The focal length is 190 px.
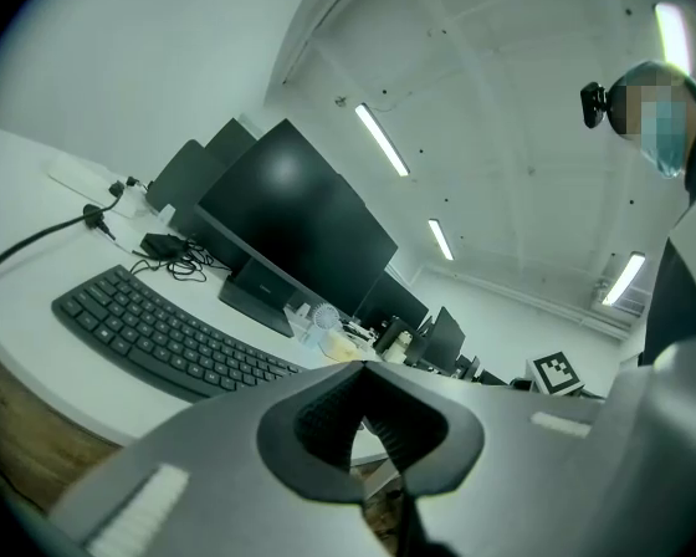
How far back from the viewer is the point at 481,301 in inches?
144.89

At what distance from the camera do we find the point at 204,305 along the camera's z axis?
0.998ft

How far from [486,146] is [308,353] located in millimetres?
3079

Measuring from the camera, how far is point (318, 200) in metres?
0.47

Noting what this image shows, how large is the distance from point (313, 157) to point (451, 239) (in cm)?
423.0

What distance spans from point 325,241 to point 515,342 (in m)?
4.41

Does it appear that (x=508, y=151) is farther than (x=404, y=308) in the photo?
Yes

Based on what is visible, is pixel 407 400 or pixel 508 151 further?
pixel 508 151

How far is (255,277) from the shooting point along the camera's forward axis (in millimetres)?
504

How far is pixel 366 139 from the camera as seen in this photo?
9.443ft

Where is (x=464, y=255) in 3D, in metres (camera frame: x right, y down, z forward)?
(2.788, -0.536, 4.005)

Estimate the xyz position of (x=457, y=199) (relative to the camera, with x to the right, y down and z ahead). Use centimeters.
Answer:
(197.1, -141.7, 288.0)

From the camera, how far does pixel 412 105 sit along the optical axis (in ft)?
6.30

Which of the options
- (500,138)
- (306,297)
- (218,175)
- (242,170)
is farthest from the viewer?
(500,138)

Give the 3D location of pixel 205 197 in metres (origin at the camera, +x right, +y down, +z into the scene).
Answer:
(-0.317, -0.175, 0.341)

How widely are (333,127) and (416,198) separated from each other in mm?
2162

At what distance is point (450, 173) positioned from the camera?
253.7cm

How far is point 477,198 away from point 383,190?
195.7cm

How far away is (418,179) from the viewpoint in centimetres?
304.6

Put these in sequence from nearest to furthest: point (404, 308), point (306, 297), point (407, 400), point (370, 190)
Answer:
point (407, 400), point (306, 297), point (404, 308), point (370, 190)

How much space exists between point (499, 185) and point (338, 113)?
9.673 feet

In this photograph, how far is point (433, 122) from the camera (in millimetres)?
1987

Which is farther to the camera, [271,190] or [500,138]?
[500,138]
